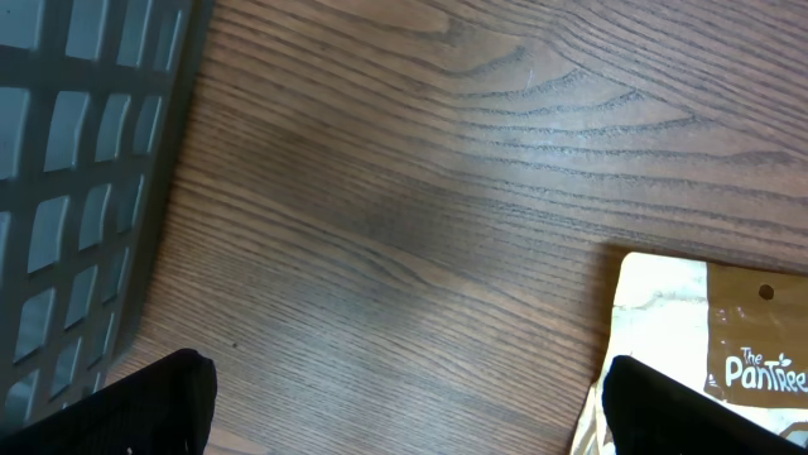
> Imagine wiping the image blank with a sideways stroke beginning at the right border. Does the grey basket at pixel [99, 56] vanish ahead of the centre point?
no
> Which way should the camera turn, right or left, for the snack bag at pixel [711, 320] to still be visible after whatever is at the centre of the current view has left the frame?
right
